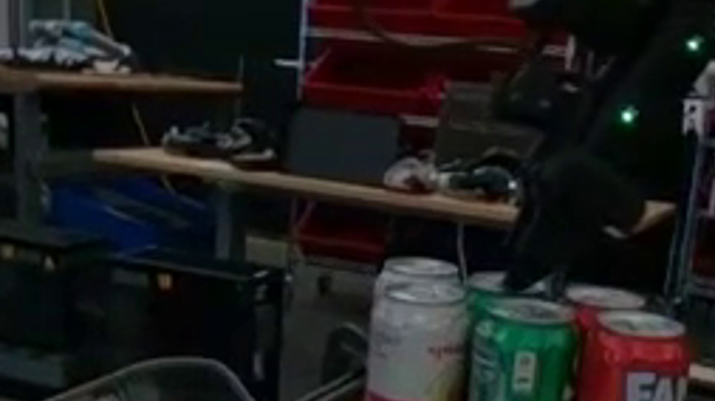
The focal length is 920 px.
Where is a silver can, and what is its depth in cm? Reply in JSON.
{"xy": [414, 334], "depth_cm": 56.1}
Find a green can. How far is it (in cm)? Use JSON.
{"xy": [521, 351], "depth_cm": 54.2}
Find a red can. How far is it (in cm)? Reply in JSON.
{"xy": [634, 357], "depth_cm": 52.9}
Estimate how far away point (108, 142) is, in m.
3.622
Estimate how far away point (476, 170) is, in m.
2.681
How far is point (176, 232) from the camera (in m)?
3.459
